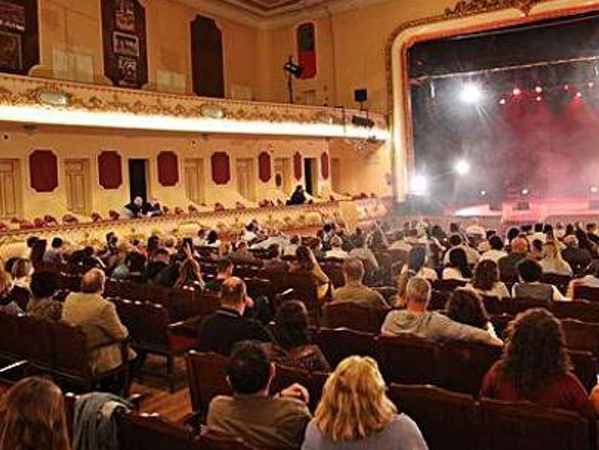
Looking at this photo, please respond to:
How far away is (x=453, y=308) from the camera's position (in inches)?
144

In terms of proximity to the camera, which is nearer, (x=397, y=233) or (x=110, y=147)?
(x=397, y=233)

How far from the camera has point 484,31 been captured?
634 inches

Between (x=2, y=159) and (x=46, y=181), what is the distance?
39.9 inches

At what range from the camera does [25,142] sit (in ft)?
42.6

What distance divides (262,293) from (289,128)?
1080cm

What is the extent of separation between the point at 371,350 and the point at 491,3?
1467 centimetres

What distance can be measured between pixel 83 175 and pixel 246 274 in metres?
8.46

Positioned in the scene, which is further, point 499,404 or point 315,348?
point 315,348

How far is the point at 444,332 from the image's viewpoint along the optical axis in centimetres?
353

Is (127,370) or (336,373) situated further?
(127,370)

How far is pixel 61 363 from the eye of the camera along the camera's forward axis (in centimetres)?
450

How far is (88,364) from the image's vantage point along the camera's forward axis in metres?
4.35

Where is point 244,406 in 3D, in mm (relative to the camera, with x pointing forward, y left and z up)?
(2505, 221, -762)

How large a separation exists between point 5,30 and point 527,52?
12866mm

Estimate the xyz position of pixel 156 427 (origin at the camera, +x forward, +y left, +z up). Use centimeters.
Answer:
(247, 58, -83)

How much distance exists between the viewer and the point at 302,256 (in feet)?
21.8

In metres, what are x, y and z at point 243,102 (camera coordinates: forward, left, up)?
(15.62, 1.45, 3.27)

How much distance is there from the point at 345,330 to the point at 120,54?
13577 mm

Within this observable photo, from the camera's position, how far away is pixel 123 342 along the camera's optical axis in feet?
15.4

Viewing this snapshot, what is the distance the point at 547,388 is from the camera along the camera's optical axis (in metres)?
2.52

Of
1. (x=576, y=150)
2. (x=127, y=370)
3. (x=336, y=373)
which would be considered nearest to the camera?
(x=336, y=373)

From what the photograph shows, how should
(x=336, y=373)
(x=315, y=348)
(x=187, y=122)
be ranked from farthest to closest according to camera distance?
(x=187, y=122)
(x=315, y=348)
(x=336, y=373)
